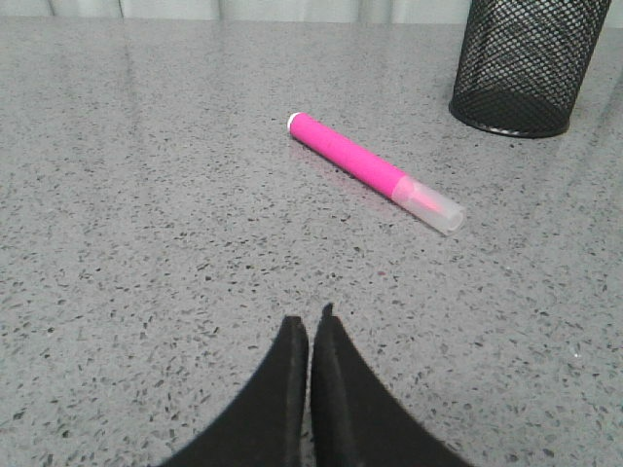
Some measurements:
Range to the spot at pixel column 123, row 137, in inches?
It's 11.9 in away.
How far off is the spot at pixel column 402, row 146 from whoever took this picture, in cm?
The camera is 30.5 cm from the spot at pixel column 402, row 146.
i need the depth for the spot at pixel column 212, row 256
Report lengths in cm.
Somewhere near 20.9 cm.
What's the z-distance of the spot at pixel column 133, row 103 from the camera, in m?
I'd estimate 0.347 m.
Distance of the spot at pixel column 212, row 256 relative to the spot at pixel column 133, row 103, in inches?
~7.4 in
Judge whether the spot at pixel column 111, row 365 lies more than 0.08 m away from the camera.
Yes
